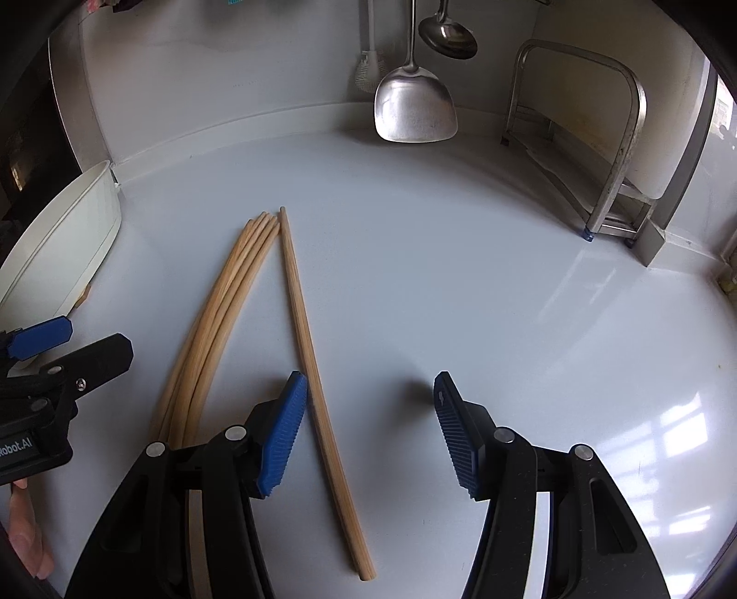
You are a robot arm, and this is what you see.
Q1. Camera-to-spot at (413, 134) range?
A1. about 26.5 cm

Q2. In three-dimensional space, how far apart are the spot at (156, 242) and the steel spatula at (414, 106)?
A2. about 29.3 cm

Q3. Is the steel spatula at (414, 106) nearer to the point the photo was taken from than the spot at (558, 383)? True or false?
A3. false

